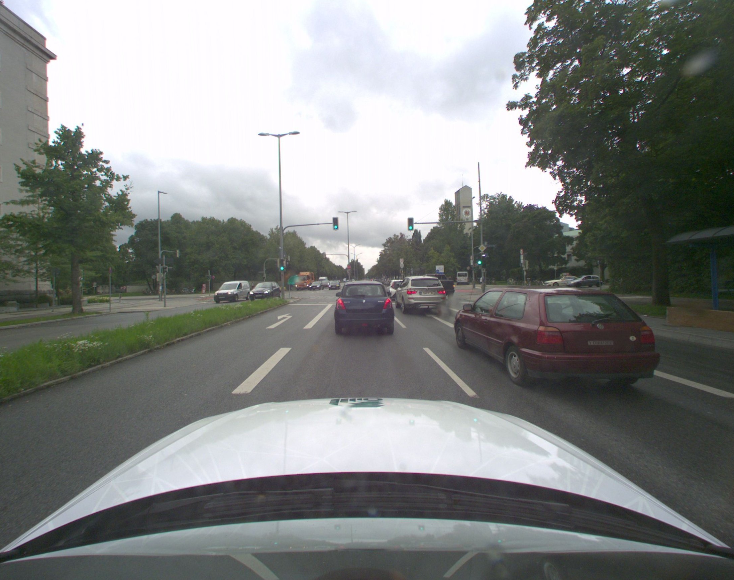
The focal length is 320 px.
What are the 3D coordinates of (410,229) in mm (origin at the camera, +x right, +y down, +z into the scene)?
(3169, -4497, 24285)

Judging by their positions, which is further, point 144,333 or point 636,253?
point 636,253

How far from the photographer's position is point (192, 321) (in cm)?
896

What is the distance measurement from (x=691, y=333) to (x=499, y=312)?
20.2 feet

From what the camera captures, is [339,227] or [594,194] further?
[339,227]

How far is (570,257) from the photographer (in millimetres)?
61104

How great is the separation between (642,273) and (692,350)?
16.0 m

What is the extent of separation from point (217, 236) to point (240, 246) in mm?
4634

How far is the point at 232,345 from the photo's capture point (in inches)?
297

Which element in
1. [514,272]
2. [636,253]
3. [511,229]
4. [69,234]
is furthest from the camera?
[514,272]

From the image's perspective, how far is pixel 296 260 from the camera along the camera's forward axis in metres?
67.3

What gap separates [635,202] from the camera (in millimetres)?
15722

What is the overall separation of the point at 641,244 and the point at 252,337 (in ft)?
74.1

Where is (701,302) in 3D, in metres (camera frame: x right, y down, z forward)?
(14.49, 0.50, 14.92)

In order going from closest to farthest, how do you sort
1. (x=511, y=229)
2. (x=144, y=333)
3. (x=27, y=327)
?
(x=144, y=333) → (x=27, y=327) → (x=511, y=229)

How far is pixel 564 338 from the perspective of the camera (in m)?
4.12

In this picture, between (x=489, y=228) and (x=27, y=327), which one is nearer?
(x=27, y=327)

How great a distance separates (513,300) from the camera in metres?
5.69

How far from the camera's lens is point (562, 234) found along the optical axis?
53.1m

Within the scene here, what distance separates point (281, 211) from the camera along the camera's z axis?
24.0m

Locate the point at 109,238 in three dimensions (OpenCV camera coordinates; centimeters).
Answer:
(-1531, -301, 1840)

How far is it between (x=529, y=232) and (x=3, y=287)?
203ft

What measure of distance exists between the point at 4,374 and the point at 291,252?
61640 millimetres
